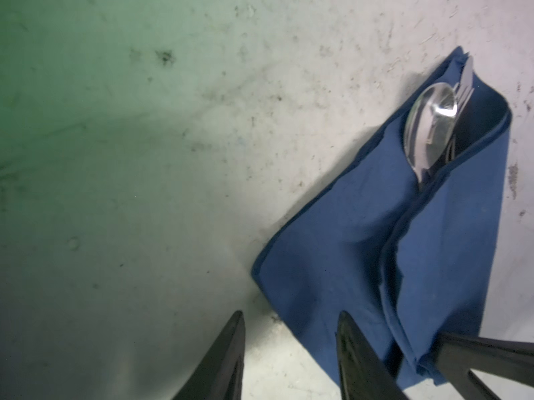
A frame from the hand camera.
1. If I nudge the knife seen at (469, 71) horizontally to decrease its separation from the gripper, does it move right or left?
Left
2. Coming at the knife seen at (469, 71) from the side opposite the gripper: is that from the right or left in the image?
Right
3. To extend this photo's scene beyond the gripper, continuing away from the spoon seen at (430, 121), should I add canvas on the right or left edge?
Left
